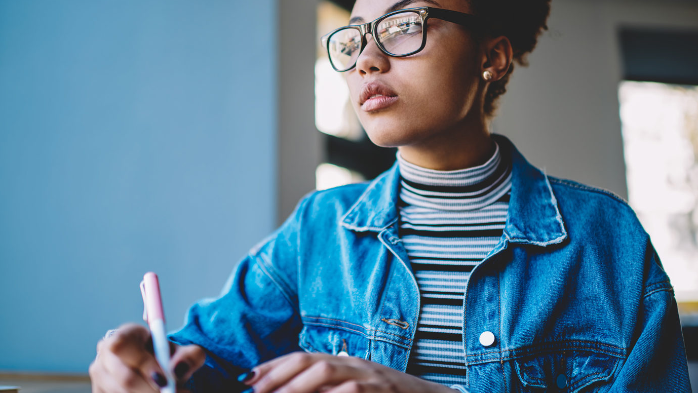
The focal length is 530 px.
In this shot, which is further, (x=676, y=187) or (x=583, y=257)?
(x=676, y=187)

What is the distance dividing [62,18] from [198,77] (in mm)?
434

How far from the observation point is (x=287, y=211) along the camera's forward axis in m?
1.67

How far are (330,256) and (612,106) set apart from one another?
2929 mm

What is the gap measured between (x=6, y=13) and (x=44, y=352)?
998 millimetres

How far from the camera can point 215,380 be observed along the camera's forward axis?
777mm

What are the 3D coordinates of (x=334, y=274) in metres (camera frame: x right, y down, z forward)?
(-0.03, 0.14, 0.91)

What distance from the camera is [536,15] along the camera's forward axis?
1021mm

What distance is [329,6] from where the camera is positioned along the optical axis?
2.01 m

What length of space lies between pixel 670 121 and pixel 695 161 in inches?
12.0

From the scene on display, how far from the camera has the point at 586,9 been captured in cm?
339

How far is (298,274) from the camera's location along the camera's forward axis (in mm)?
933

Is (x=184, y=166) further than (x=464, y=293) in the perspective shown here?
Yes

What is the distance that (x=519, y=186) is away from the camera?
926 mm

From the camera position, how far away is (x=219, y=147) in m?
1.62

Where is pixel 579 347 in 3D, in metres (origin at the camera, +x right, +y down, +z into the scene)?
(0.34, 0.22, 0.78)

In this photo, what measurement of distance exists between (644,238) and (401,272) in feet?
1.26

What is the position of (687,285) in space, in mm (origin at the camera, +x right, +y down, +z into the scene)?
(2136, 566, 3380)

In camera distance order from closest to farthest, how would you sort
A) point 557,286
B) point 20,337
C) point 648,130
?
point 557,286, point 20,337, point 648,130

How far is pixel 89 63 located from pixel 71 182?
1.20ft

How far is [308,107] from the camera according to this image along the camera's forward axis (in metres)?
1.79

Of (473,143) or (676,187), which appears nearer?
(473,143)

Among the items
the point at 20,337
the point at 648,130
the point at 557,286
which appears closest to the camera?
the point at 557,286
